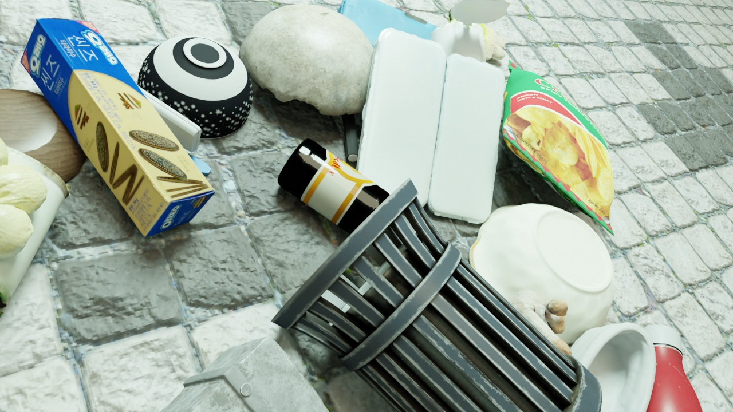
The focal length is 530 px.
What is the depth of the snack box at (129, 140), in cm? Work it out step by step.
Endpoints: (38, 19), (186, 223)
Real size: about 22.5 cm
Size in pixels = sqrt((186 - 38)^2 + (223 - 19)^2) = 252 px
Distance = focal length * real size / size in pixels = 530 * 22.5 / 252 = 47.3 cm
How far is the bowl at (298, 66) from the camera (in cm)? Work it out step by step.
Endpoints: (239, 57), (372, 57)
Real size: about 16.0 cm
Size in pixels = 372 - 239 = 133 px
Distance = focal length * real size / size in pixels = 530 * 16.0 / 133 = 63.8 cm
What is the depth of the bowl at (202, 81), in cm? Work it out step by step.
Endpoints: (154, 47), (245, 123)
Real size: about 12.5 cm
Size in pixels = sqrt((245 - 154)^2 + (123 - 47)^2) = 119 px
Distance = focal length * real size / size in pixels = 530 * 12.5 / 119 = 55.7 cm
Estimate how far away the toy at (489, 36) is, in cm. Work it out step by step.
Endpoints: (451, 9), (499, 60)
Real size: about 11.6 cm
Size in pixels = sqrt((499 - 451)^2 + (60 - 9)^2) = 70 px
Distance = focal length * real size / size in pixels = 530 * 11.6 / 70 = 87.8 cm
